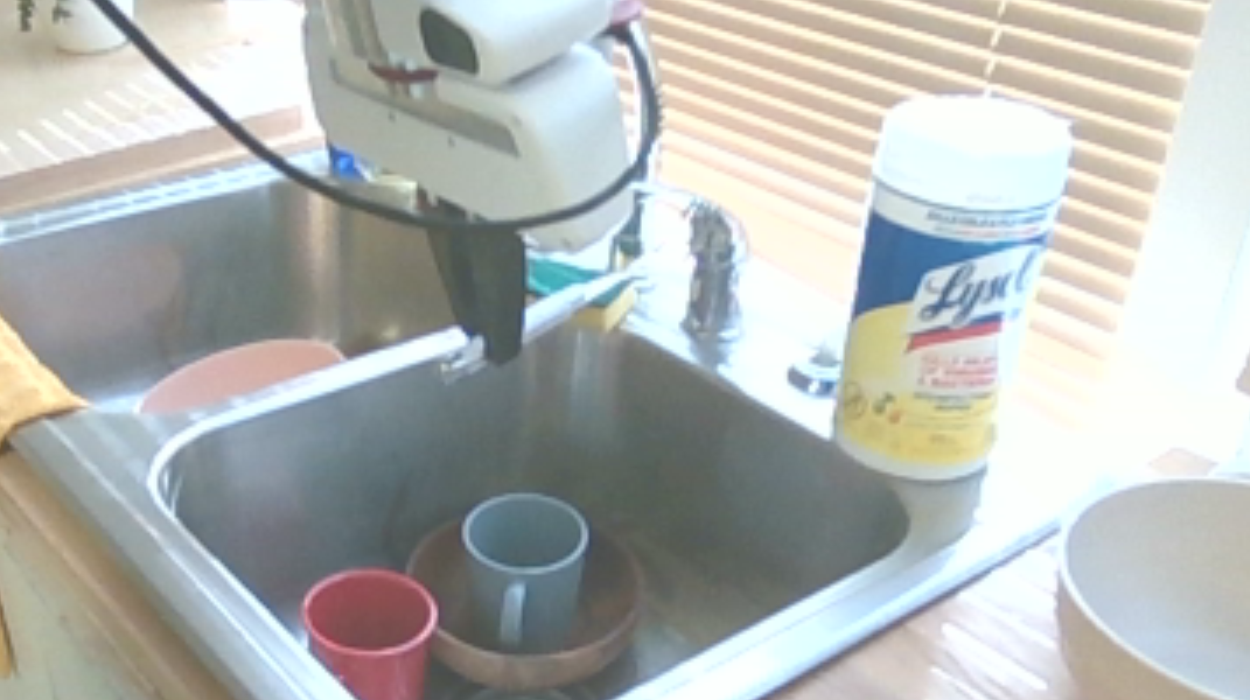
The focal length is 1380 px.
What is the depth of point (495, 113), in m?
0.57
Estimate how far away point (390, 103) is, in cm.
62.8
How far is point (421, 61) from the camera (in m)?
0.56
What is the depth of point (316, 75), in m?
0.67
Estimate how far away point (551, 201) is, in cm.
56.1
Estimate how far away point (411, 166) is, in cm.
64.3
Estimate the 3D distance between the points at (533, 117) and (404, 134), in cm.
11.6
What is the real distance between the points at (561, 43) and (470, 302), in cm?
17.5
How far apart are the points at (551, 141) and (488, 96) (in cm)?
3.2
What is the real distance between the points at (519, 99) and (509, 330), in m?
0.17
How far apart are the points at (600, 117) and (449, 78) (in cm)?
6.3
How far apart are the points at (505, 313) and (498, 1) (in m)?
0.18
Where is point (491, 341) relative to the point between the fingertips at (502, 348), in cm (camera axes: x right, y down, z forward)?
-0.6, -0.1, -1.8
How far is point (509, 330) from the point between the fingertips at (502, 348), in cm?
2.0
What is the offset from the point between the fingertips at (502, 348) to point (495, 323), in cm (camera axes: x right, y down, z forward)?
-0.4, -0.8, -3.0
